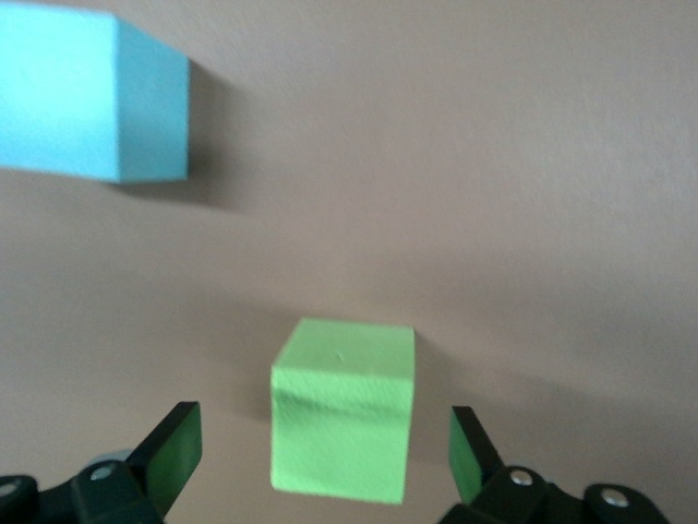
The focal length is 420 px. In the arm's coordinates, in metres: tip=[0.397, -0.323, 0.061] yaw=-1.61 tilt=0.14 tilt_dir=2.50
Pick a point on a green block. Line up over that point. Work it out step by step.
Green block: at (343, 420)
Where the gripper would land: (329, 412)
Error right in the picture ≈ 0.006 m
Error up in the picture ≈ -0.003 m
Picture right, in the arm's axes = (cos(yaw), sin(yaw)) = (cos(-1.61), sin(-1.61)) = (-0.039, -0.999)
Picture up, in the arm's axes = (-sin(yaw), cos(yaw)) = (0.999, -0.039)
Move = error right × picture right + error up × picture up = 0.006 × (-0.039, -0.999) + (-0.003) × (0.999, -0.039) = (-0.003, -0.006) m
Goal = tip + move = (0.397, -0.323) + (-0.003, -0.006) = (0.394, -0.329) m
Distance to move = √((-0.003)² + (-0.006)²) = 0.007 m
Lined up to begin with (within 0.02 m)? 0.007 < 0.02, so yes
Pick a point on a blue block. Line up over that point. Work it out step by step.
Blue block: at (94, 98)
Where the gripper would land: (329, 412)
Error right in the picture ≈ -0.084 m
Error up in the picture ≈ 0.126 m
Picture right, in the arm's axes = (cos(yaw), sin(yaw)) = (cos(-1.61), sin(-1.61)) = (-0.039, -0.999)
Picture up, in the arm's axes = (-sin(yaw), cos(yaw)) = (0.999, -0.039)
Move = error right × picture right + error up × picture up = -0.084 × (-0.039, -0.999) + 0.126 × (0.999, -0.039) = (0.129, 0.079) m
Goal = tip + move = (0.397, -0.323) + (0.129, 0.079) = (0.526, -0.244) m
Distance to move = √(0.129² + 0.079²) = 0.151 m
Lined up to begin with (within 0.02 m)? 0.151 ≥ 0.02, so no
